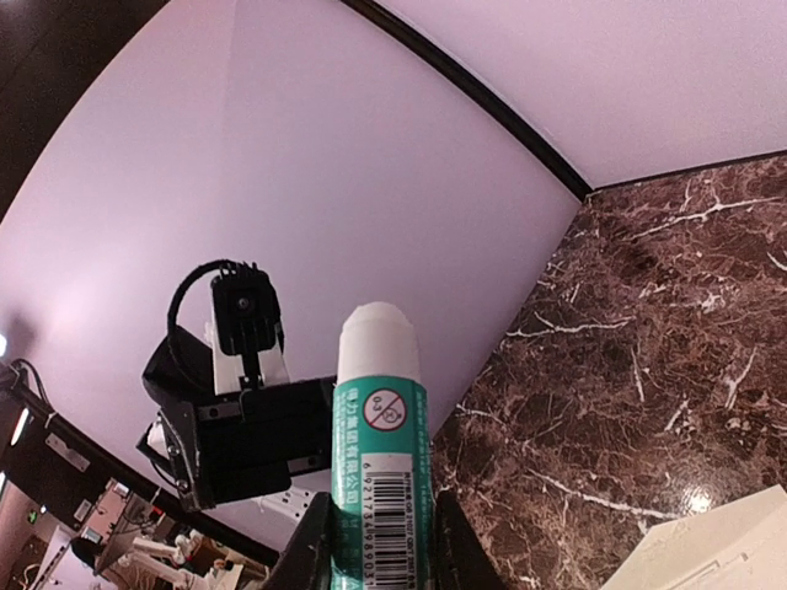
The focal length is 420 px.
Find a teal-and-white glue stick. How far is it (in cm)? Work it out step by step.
Pixel: (381, 427)
Edge pixels: (333, 446), (428, 446)
Apparent span = 428 - 333 = 95 px
True span ≈ 2.1 cm
Distance from the camera = focal length × true span / apparent span = 420 × 2.1 / 95 = 9.3 cm
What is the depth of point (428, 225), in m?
0.77
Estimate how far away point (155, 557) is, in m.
1.03
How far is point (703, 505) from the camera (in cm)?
26.6
